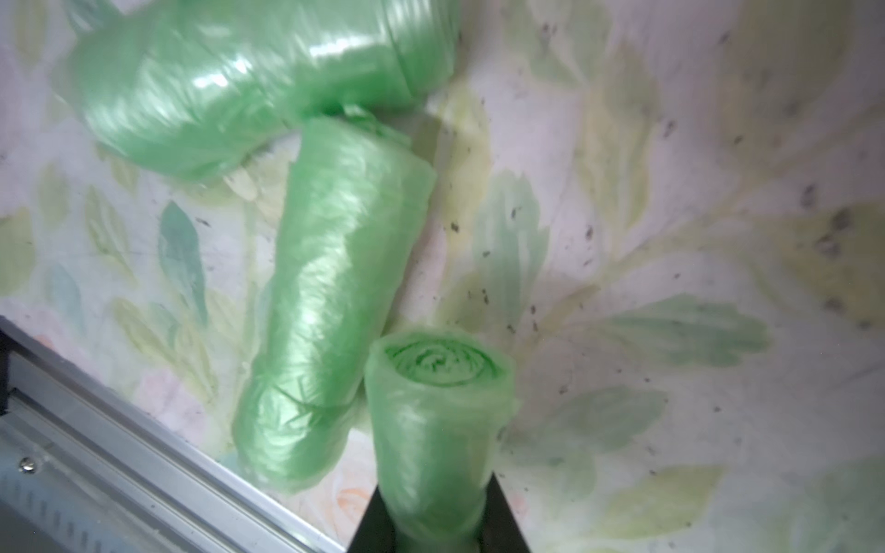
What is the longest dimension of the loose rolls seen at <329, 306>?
Around 10.8 cm long.

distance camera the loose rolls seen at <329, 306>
I'd say 8.4 cm.

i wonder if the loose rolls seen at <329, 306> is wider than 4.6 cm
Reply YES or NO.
NO

